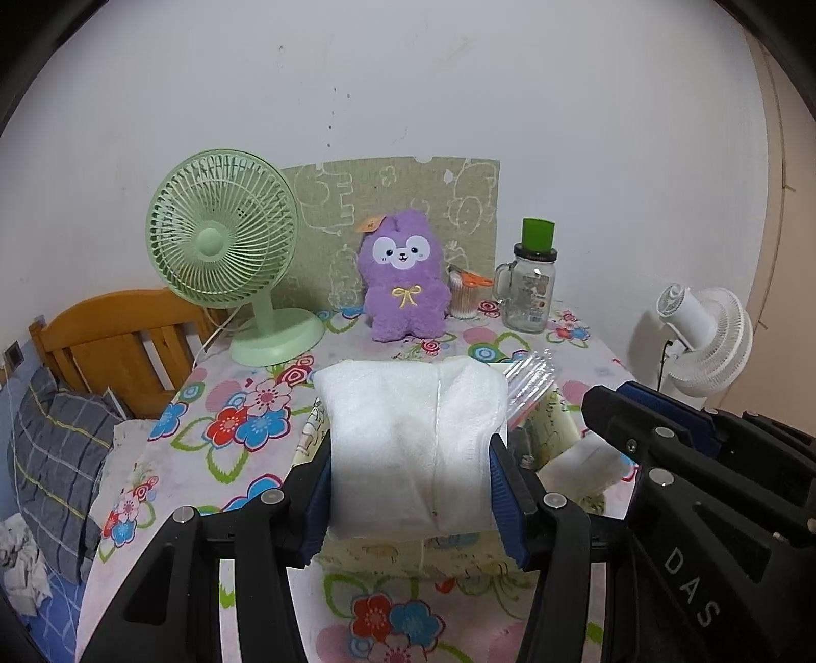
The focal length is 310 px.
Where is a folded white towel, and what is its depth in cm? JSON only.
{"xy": [412, 444], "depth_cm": 10.3}
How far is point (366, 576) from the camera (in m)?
0.200
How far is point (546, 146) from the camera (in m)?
0.453
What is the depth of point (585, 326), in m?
0.518
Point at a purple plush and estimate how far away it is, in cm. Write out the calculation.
Position in the image: (401, 275)
Edges: (363, 282), (443, 270)
Apparent span = √((443 − 363)² + (282 − 270)²) = 81 px
Real span ≈ 12.9 cm
Distance = focal length × real span / apparent span = 310 × 12.9 / 81 = 49.4 cm
